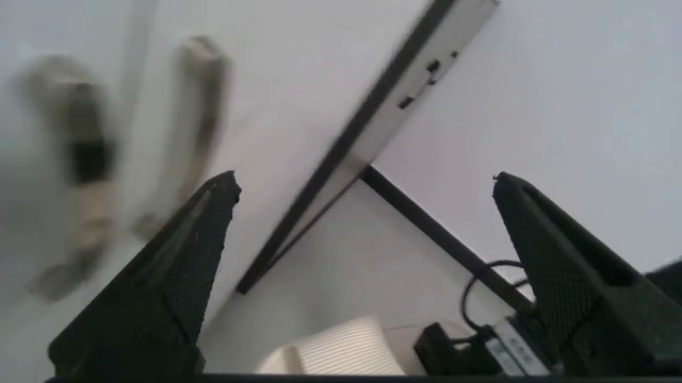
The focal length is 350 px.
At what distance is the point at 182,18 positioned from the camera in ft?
0.552

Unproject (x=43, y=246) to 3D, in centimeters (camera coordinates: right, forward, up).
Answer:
(-13.3, 15.5, -2.2)

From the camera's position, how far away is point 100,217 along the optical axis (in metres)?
0.184

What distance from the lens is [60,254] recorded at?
0.552ft

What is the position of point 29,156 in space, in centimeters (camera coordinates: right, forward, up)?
(-11.6, 12.9, 1.5)

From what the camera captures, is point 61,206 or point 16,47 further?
point 61,206

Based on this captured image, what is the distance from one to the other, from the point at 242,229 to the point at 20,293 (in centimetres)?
24.9

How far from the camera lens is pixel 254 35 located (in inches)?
8.82

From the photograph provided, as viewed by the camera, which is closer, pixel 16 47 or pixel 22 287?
pixel 16 47

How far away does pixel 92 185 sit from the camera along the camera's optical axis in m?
0.165

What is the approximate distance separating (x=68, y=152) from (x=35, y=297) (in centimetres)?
8.0

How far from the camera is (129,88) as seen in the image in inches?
6.26

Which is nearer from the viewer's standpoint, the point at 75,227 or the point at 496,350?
the point at 75,227

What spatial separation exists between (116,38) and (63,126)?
0.041m

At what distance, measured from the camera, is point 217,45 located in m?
0.202

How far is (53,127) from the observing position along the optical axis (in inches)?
5.21

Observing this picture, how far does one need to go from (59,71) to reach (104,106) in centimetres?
2.7
